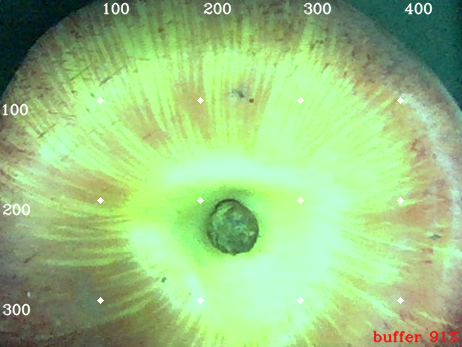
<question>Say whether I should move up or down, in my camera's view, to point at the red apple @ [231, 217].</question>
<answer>Up</answer>
